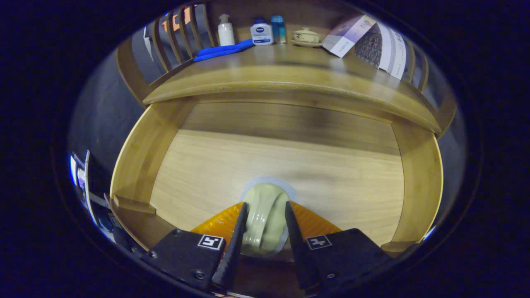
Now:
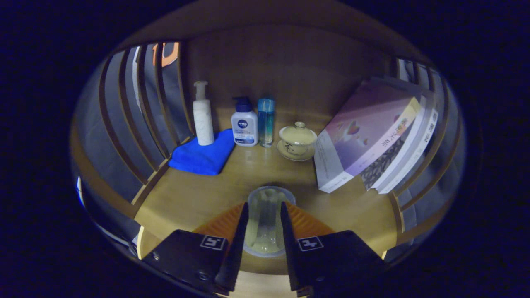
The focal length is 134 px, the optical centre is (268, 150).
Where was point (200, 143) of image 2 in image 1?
[223, 45]
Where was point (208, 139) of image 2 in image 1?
[230, 43]
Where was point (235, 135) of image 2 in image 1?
[254, 38]
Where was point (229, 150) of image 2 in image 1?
[248, 45]
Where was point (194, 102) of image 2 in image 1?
[219, 25]
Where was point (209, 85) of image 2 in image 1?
[230, 18]
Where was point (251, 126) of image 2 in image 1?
[267, 31]
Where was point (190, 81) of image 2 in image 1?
[214, 18]
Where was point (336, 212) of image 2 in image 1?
[349, 65]
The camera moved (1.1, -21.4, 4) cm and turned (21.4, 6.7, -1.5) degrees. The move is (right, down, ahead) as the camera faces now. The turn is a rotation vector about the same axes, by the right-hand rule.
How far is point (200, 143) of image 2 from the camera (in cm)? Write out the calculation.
Same point in image 1: (223, 45)
Lens distortion: too large to triangulate
Estimated depth ≈ 30.0 cm
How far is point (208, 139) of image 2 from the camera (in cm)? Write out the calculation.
Same point in image 1: (230, 43)
Lens distortion: too large to triangulate
Estimated depth ≈ 30.2 cm
